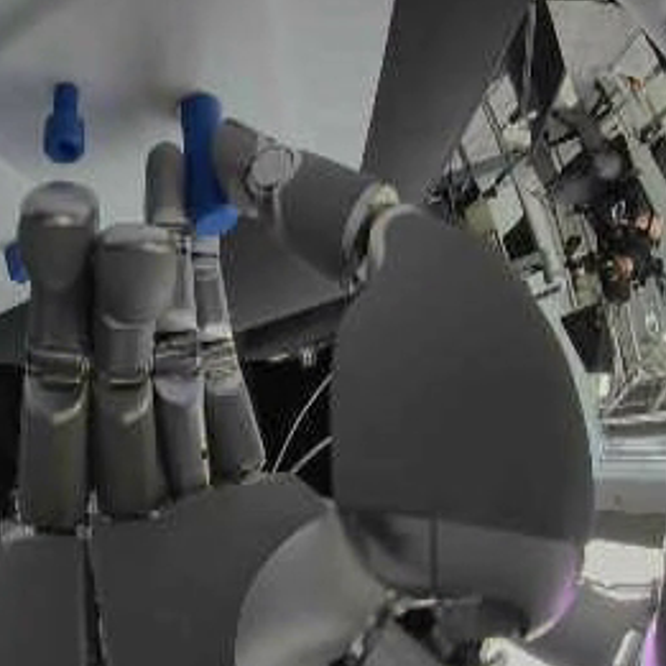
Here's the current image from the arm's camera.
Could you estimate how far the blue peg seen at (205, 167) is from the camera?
10.3 cm
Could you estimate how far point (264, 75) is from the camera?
11.7 cm
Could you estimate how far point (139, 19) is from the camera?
7.2 cm
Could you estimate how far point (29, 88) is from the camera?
6.9 cm
